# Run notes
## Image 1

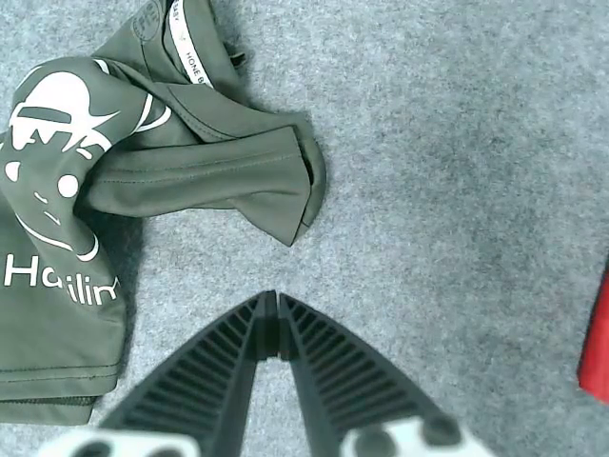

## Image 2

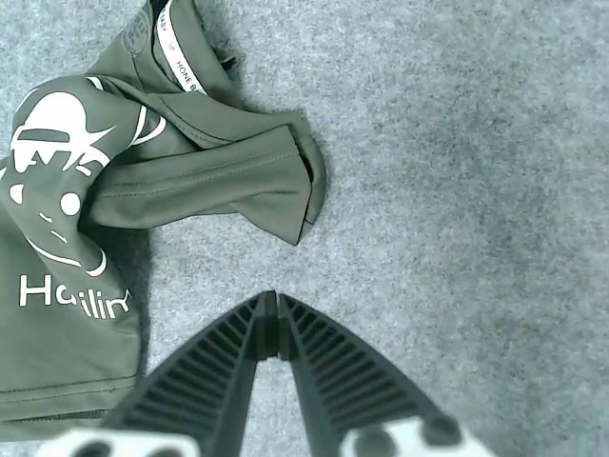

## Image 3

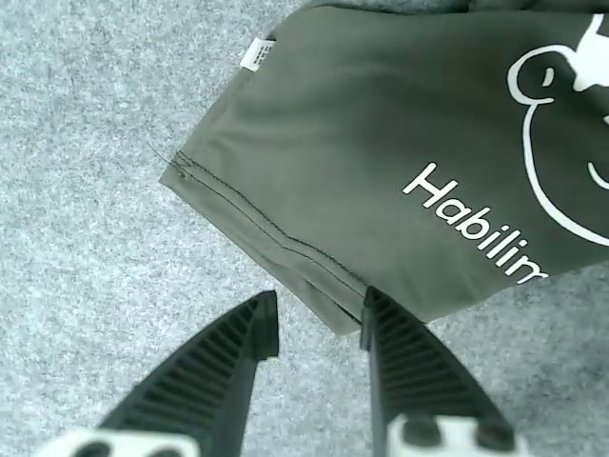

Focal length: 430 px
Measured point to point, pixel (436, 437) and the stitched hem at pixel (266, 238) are 16.2 centimeters apart.
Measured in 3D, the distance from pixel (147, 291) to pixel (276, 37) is 15.0 centimeters.
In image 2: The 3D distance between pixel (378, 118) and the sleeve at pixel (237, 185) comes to 9.8 centimeters.
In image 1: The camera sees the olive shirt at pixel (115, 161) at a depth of 22.9 centimeters.
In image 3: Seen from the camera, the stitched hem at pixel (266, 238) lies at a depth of 22.8 centimeters.
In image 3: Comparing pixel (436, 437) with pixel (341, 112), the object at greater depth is pixel (341, 112).
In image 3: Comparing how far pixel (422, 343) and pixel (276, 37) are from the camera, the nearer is pixel (422, 343).
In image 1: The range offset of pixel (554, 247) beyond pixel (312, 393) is 17.9 centimeters.
